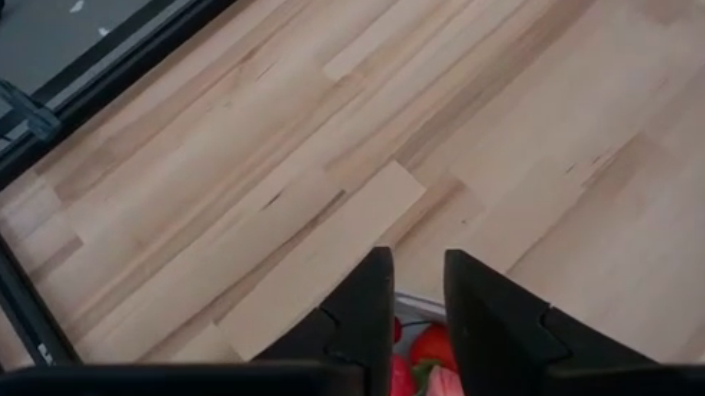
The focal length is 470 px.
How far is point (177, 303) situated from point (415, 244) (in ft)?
0.682

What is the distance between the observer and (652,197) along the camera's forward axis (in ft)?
1.203

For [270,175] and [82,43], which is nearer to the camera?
[270,175]

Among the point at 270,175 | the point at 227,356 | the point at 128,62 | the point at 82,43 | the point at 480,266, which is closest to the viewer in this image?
the point at 480,266

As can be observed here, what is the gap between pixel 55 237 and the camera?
43.9 centimetres

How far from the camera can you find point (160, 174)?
443 millimetres

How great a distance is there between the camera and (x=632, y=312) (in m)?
0.342

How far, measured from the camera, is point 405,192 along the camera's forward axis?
0.400 meters

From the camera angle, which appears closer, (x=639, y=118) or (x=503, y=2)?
(x=639, y=118)

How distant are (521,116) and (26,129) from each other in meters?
0.467

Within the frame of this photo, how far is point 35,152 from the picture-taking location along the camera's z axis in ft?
1.515

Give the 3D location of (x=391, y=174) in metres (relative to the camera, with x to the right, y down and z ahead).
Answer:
(0.034, -0.021, 0.408)

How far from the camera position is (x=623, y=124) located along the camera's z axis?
390 mm

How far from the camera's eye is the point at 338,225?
1.313ft

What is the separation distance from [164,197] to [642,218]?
0.414 m

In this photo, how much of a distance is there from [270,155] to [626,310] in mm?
323

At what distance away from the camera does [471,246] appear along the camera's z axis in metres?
0.377

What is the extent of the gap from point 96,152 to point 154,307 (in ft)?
0.555

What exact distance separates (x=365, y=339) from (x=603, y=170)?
0.381 metres

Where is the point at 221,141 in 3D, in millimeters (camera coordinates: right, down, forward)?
(-123, -54, 444)

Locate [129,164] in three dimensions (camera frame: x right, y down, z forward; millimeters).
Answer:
(-211, -32, 451)

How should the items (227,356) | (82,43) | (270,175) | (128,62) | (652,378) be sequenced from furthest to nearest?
(82,43)
(128,62)
(270,175)
(227,356)
(652,378)

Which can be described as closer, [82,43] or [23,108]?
[23,108]
